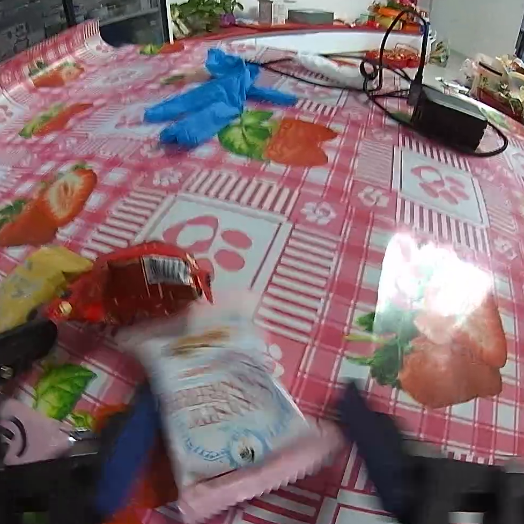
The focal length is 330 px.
> Let me check the distance from the red snack packet at (146, 280) to the pink packet at (239, 440). Give it in m. Answer in JSON.
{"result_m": 0.066}
> What gripper opening do I need for the red snack packet at (146, 280), in m? Answer in JSON.
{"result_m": 0.029}
> For the pink packet at (239, 440) and the red snack packet at (146, 280), which is farther from the camera? Answer in JSON.
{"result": "red snack packet"}
